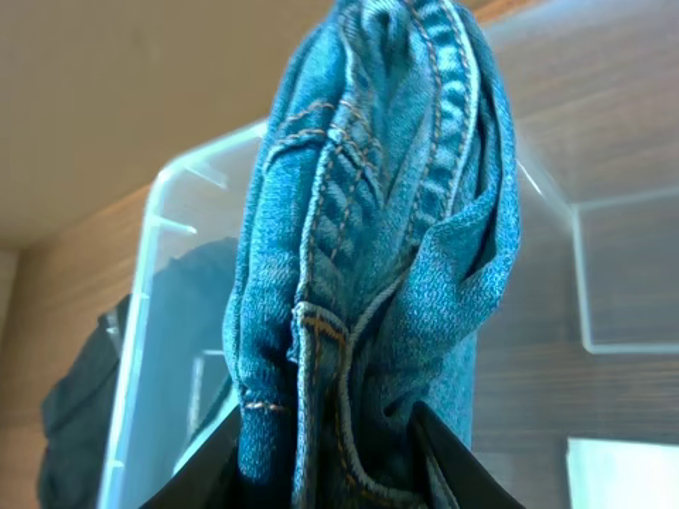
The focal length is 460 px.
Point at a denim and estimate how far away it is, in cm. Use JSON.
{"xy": [374, 241], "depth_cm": 8.6}
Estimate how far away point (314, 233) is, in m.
0.079
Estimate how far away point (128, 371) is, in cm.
22.5
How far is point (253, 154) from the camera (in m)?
0.225
